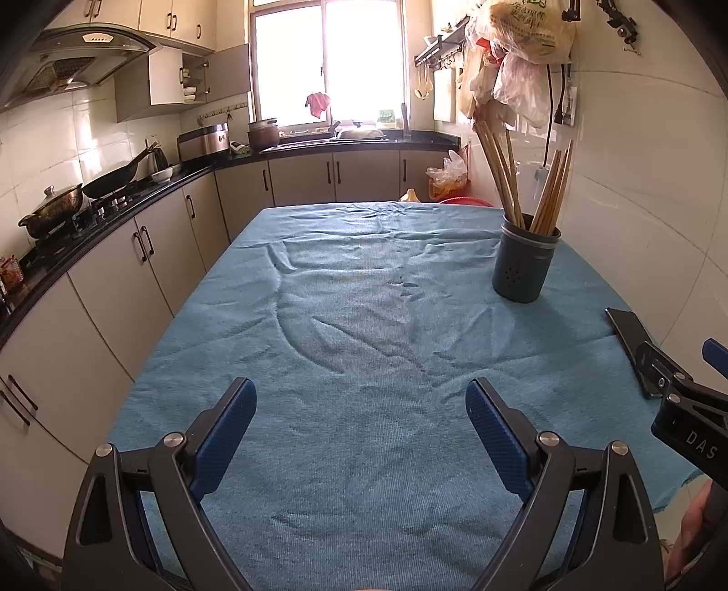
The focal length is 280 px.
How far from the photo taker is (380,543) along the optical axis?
0.416ft

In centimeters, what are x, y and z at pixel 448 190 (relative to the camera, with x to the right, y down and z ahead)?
(42.6, -55.3, 125.3)

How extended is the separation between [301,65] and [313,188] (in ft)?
3.62

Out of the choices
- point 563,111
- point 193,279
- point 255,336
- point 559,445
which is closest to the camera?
point 559,445

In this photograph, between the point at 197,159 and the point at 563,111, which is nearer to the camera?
the point at 563,111

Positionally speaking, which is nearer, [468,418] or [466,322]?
[468,418]

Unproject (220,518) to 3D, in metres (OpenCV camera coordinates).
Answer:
(-0.099, 0.151, 0.133)

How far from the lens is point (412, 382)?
0.24 m

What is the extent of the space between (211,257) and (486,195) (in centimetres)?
147.0

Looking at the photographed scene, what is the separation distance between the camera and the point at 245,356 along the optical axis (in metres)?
0.27

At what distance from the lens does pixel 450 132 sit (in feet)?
4.60

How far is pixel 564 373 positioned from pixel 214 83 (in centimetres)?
243.4

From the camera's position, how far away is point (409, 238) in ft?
1.57

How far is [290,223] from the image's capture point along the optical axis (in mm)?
553

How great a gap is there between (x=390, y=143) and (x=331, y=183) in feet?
1.30

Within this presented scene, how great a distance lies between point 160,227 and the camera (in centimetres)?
94.5

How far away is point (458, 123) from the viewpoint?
1.26 meters

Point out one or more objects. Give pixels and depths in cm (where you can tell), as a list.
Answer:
- black phone (635, 346)
- dark blue-grey perforated utensil holder (524, 262): 29.8 cm
- blue tablecloth (355, 318): 31.1 cm
